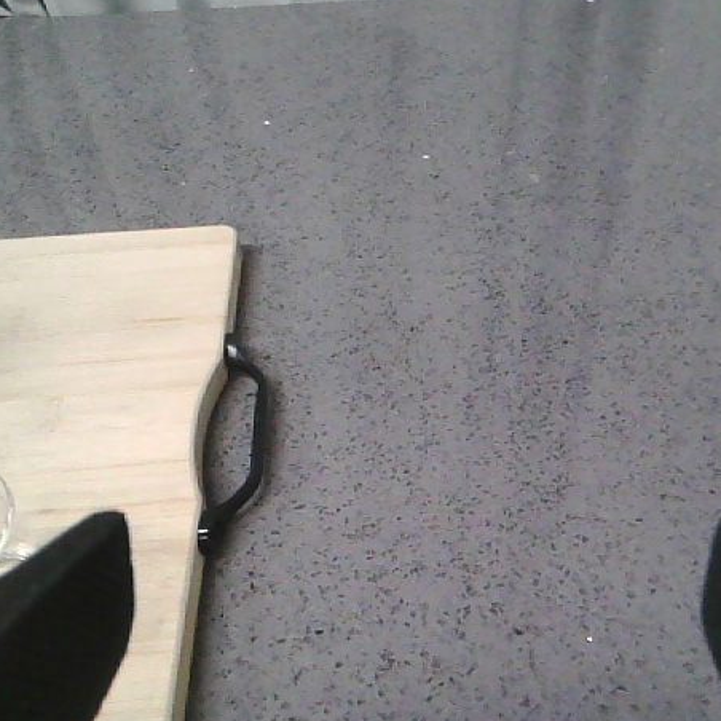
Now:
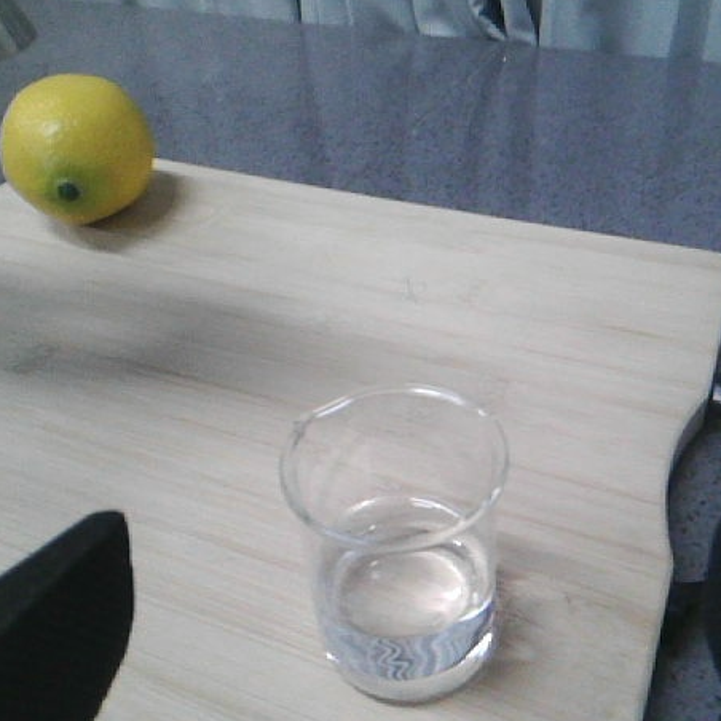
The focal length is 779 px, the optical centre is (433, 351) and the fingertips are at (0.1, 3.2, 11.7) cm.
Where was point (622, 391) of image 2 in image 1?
[156, 376]
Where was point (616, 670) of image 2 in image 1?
[165, 590]
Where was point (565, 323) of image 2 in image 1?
[103, 328]
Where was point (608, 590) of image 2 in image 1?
[155, 538]
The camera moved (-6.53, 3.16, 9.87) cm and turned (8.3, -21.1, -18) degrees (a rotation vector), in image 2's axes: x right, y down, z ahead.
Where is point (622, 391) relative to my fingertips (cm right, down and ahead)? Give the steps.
Same point in image 1: (156, 376)
Lens distortion: small
Without the rotation = (156, 376) rotated by (-8.3, 21.1, 18) degrees = (437, 446)
Disparity in x = 437 - 622 = -185 px
Pixels from centre = 437 - 433 = 4 px
Depth = (focal length × move right - pixels from centre × move ahead) / disparity = (779 × (-6.53) - 4 × 9.87) / (-185) = (-5086.87 - 39.48) / (-185) = -5126.35 / (-185) = 27.7 cm
Right of the camera = (x - centre x) × depth / focal length = (622 - 433) × 27.7 / 779 = 6.7 cm
Down from the camera = (y - centre y) × depth / focal length = (391 - 351) × 27.7 / 779 = 1.4 cm
Offset = (right, down, depth) - fingertips = (6.7, 1.4, 27.7) - (0.1, 3.2, 11.7) = (6.6, -1.8, 16.0) cm
If I closed now, would that point be between the fingertips? no
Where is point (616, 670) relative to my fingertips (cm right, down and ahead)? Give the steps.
Same point in image 1: (165, 590)
Lens distortion: small
Without the rotation = (165, 590) rotated by (-8.3, 21.1, 18) degrees = (377, 647)
Disparity in x = 377 - 616 = -239 px
Pixels from centre = 377 - 433 = -56 px
Depth = (focal length × move right - pixels from centre × move ahead) / disparity = (779 × (-6.53) - (-56) × 9.87) / (-239) = (-5086.87 - (-552.72)) / (-239) = -4534.15 / (-239) = 19.0 cm
Right of the camera = (x - centre x) × depth / focal length = (616 - 433) × 19.0 / 779 = 4.5 cm
Down from the camera = (y - centre y) × depth / focal length = (670 - 351) × 19.0 / 779 = 7.8 cm
Offset = (right, down, depth) - fingertips = (4.5, 7.8, 19.0) - (0.1, 3.2, 11.7) = (4.4, 4.6, 7.3) cm
If I closed now, would that point be between the fingertips? no
